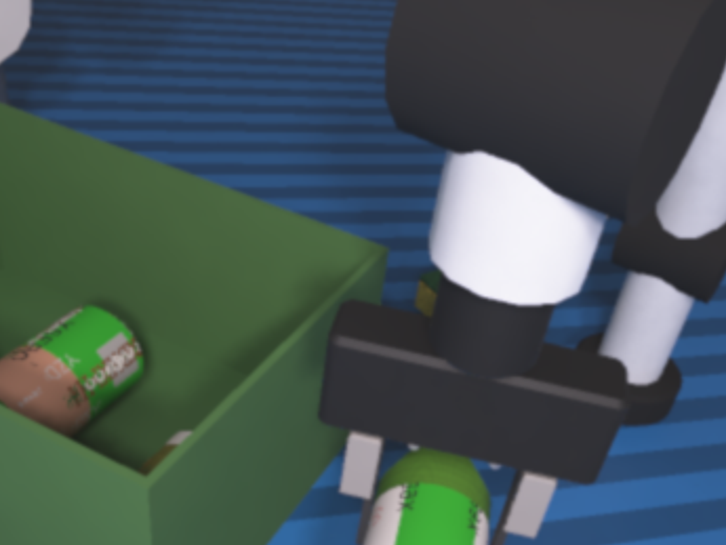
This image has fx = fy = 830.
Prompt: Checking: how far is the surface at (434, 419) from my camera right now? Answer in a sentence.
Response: The distance from the camera to the surface at (434, 419) is 0.323 m.

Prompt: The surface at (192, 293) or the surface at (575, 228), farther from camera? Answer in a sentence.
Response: Between the surface at (192, 293) and the surface at (575, 228), the one lying at greater depth is the surface at (192, 293).

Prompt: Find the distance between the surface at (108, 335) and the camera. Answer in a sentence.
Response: Along the camera's viewing axis, the surface at (108, 335) is 0.621 m out.

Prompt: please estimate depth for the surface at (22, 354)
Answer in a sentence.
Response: In camera coordinates, the surface at (22, 354) has a depth of 0.586 m.

